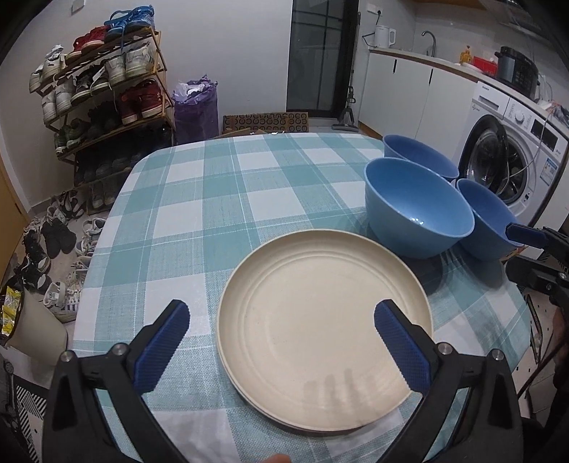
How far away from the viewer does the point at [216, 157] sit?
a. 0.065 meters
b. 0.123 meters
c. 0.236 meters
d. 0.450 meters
d
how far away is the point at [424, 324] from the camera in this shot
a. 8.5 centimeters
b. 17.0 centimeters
b
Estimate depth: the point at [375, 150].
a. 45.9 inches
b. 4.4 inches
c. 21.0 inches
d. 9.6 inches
c
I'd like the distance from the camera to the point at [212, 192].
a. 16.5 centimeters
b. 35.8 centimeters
b
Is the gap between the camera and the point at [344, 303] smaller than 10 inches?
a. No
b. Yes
b
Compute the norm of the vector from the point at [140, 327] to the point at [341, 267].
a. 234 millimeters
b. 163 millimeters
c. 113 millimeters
a
